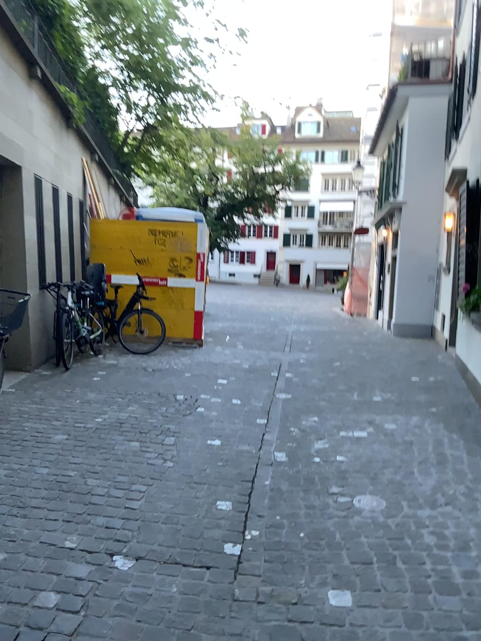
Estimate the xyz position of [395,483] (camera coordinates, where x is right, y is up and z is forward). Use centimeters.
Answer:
(94, -102, 321)

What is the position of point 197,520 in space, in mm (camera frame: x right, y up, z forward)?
(-215, -1070, 2750)

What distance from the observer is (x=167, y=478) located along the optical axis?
326cm

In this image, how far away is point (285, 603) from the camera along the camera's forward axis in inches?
83.0

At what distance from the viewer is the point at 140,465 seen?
3.43 metres

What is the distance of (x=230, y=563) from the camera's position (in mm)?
2381

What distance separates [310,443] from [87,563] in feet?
6.80

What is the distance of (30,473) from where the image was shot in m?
3.21

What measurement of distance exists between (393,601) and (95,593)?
118 centimetres

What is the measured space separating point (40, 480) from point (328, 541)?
1681 mm

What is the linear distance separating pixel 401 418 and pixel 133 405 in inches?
92.8

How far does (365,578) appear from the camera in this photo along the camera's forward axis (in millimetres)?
2260

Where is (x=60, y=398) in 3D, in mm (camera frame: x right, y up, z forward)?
(-1654, -781, 4918)

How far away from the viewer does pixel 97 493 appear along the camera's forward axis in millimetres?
2980

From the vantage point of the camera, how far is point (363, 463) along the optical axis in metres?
3.55

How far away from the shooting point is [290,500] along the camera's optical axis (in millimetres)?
3021
